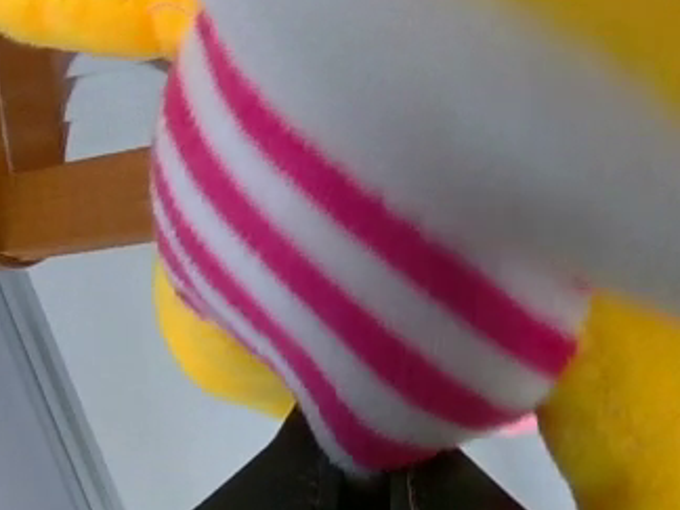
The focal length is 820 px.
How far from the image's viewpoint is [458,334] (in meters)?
0.078

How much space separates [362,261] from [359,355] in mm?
11

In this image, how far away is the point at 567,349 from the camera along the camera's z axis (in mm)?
82

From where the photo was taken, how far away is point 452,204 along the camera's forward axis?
0.233 ft

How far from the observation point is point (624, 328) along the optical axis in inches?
3.25

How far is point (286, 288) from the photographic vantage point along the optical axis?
0.083m

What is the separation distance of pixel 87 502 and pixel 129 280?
0.175 m

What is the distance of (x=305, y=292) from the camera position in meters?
0.082

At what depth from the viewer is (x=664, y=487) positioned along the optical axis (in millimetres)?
84

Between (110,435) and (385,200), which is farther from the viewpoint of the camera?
(110,435)

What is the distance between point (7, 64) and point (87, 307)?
364 mm

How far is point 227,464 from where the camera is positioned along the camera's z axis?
0.512m

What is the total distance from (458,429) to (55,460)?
1.886 feet

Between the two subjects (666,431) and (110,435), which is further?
(110,435)

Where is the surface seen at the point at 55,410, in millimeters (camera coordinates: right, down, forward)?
(-203, 111, 586)

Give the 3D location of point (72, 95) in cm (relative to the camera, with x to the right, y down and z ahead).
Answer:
(-6.9, -4.1, 21.6)

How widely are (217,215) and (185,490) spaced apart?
47.5cm

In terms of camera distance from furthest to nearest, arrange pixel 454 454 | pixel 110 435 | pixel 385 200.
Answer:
1. pixel 110 435
2. pixel 454 454
3. pixel 385 200

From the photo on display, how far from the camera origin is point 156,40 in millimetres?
89

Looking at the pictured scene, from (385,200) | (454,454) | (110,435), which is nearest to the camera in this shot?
(385,200)

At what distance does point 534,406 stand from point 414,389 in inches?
0.56

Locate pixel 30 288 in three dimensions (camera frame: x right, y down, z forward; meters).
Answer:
(-0.215, 0.024, 0.575)
